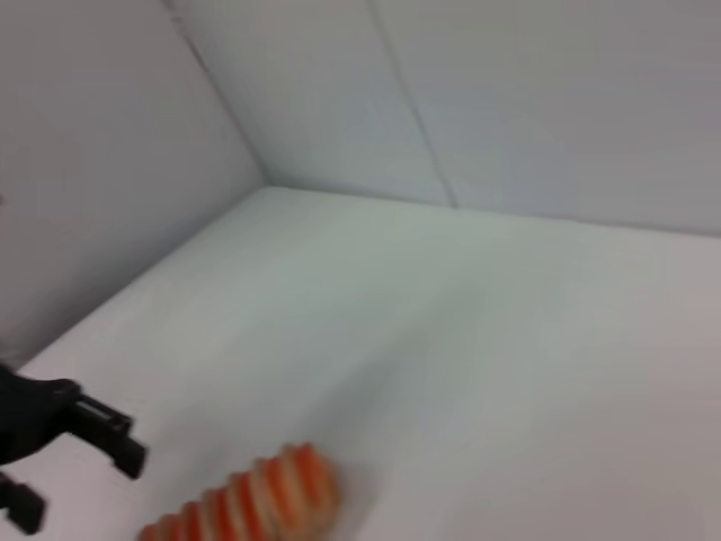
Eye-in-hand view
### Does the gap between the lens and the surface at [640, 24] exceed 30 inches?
no

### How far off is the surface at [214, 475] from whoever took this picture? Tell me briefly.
The surface at [214, 475] lies at roughly 19.6 inches from the camera.

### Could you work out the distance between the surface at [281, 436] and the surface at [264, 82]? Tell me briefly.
Going straight from the surface at [281, 436] to the surface at [264, 82] covers 17.9 inches.

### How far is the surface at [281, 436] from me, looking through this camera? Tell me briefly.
From where the picture was taken, the surface at [281, 436] is about 19.6 inches away.

